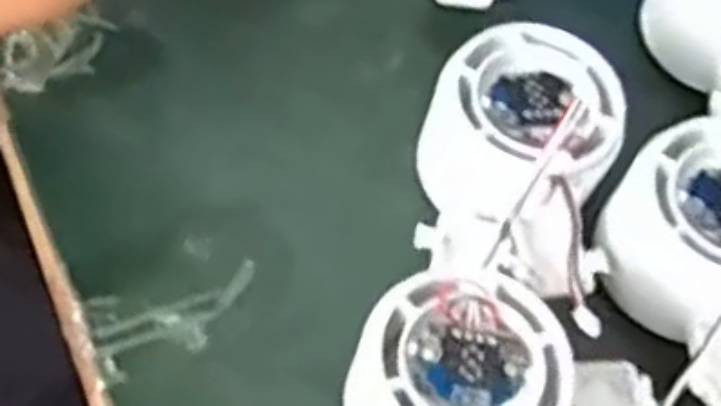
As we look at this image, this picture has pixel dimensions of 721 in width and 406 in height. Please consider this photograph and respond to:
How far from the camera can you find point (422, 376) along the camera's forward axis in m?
0.305

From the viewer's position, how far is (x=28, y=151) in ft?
1.216

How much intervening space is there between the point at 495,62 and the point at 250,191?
0.312 ft

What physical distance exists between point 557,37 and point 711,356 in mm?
109

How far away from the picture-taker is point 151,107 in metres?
0.391

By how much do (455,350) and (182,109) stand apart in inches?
5.67

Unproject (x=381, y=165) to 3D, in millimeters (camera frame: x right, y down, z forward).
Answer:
(7, -13, 387)

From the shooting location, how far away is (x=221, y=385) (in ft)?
1.132

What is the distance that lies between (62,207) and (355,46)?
4.99 inches

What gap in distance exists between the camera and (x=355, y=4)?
421mm

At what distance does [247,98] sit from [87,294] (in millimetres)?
96

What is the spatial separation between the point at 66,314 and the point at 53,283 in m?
0.011

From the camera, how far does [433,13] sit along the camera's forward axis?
419mm

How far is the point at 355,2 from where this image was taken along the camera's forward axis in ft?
1.383

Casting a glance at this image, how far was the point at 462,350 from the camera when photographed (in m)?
0.310

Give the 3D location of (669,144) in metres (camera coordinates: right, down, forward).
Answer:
(0.094, -0.019, 0.349)

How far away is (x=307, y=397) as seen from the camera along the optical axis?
13.63 inches

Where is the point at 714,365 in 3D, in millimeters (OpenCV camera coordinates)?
(104, 48, 344)
